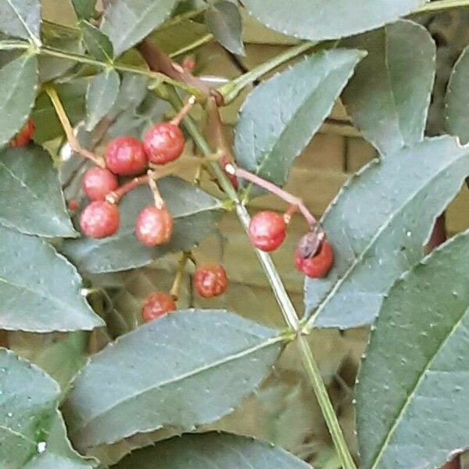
Prompt: The cluster of red berries @ (131,166): how wide? Reply in plain English.
Response: Maybe 1.4 cm.

Prompt: The green leaf @ (170,375): how wide? Reply in plain English.
Response: Maybe 1.2 cm.

Prompt: the depth at the red fruit with spots @ (126,156)? Reply in plain English.
Response: Maybe 14.7 cm.

Prompt: What is the maximum extent of the green leaf @ (170,375)? Reply in plain English.
Response: I make the green leaf @ (170,375) about 2.5 cm.

Prompt: How far would I have to move to get from the cluster of red berries @ (131,166) to the green leaf @ (170,375) in a straight line? Reply in plain English.
Response: roughly 2.5 cm

